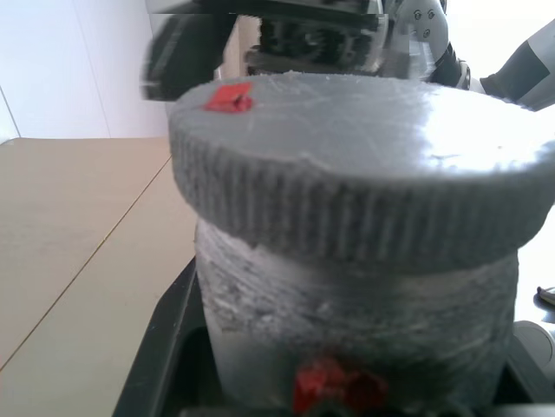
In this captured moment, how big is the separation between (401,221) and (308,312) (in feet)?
0.070

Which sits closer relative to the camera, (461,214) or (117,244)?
(461,214)

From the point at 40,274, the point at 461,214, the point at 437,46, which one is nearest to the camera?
the point at 461,214

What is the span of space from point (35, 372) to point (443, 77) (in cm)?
39.1

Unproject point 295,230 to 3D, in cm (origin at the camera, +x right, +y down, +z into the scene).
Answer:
(0.2, 0.3, 5.1)

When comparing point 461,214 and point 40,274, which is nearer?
point 461,214

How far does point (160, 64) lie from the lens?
9.9 cm

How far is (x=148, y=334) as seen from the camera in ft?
0.209

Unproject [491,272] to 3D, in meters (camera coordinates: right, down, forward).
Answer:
(0.035, 0.010, 0.056)

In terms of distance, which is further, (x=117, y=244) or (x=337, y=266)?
(x=117, y=244)

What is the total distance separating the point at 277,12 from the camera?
119 millimetres

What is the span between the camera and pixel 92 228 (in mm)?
439

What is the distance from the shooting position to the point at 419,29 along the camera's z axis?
232mm

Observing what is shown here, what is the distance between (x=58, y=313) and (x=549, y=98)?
0.485 m

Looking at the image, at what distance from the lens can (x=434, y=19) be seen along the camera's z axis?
0.231m

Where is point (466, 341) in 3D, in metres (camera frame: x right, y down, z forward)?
(0.033, 0.023, 0.058)

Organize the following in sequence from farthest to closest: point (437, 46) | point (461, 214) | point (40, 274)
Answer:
point (40, 274) > point (437, 46) > point (461, 214)

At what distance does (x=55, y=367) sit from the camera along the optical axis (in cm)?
26.7

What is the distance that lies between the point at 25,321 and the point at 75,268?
75 millimetres

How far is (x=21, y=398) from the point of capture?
0.804ft

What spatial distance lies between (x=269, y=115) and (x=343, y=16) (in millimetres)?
75

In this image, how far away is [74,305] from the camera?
1.066ft

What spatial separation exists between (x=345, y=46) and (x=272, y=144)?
0.291ft
